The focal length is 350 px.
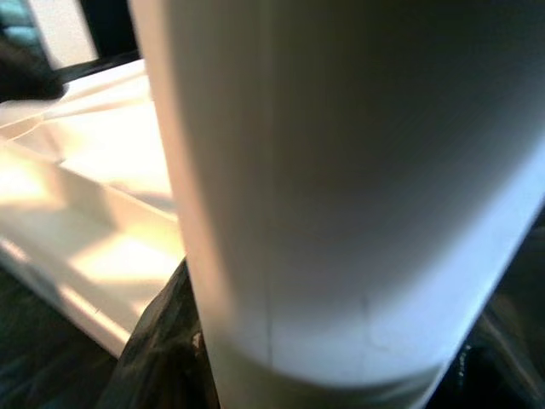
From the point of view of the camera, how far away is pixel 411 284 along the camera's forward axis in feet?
0.185

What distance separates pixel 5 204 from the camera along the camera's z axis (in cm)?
21.0

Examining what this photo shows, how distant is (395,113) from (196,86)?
2.7 centimetres

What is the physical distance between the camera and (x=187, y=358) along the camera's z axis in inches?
2.38

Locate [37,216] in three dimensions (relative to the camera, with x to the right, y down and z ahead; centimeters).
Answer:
(-13.8, 0.9, 20.2)

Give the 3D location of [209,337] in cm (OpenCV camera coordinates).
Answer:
(-1.2, 2.5, 6.4)

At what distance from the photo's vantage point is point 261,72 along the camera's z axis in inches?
1.77

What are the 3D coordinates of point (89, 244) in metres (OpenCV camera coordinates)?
(-0.097, 0.023, 0.182)

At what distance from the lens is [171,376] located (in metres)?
0.059

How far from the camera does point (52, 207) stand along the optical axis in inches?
8.20

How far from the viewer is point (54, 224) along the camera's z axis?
19.5 centimetres

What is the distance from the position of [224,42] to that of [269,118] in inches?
0.44

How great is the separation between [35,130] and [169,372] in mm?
266

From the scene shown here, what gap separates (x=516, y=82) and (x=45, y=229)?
219mm

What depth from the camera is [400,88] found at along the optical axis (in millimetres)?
43

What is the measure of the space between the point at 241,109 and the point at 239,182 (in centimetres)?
1.1

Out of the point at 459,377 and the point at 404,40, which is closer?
the point at 404,40

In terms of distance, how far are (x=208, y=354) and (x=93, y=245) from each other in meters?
0.143

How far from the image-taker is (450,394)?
0.062 meters
